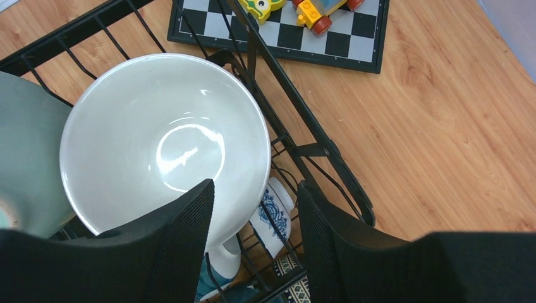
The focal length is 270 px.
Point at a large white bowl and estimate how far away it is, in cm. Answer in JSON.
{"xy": [164, 130], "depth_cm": 18.0}
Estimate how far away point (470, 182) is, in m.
0.43
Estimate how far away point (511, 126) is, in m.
0.43
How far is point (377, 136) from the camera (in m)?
0.42
